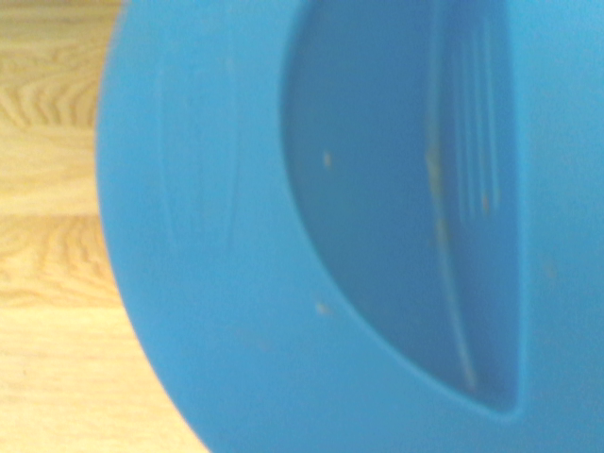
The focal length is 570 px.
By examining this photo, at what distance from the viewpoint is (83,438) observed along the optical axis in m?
0.302

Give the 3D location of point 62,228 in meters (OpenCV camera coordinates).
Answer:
(-0.131, 0.004, 0.314)

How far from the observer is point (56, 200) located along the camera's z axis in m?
0.316

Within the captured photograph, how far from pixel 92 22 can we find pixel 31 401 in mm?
211

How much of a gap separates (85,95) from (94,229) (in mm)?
76

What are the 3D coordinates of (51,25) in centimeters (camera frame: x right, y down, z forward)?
(-14.3, -11.2, 32.9)

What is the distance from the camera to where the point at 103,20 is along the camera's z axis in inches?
13.00

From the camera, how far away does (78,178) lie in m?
0.318

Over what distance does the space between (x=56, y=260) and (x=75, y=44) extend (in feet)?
0.403

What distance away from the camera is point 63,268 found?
12.25 inches

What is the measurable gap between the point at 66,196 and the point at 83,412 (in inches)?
4.56

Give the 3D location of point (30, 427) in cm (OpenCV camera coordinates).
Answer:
(-14.2, 10.8, 30.2)

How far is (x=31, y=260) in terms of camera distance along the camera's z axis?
0.311 m

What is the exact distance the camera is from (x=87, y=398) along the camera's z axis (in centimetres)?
30.4

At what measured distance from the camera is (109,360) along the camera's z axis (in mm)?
307

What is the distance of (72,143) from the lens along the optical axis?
12.61 inches

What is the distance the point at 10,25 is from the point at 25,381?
0.652 feet

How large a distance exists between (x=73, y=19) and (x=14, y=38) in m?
0.034
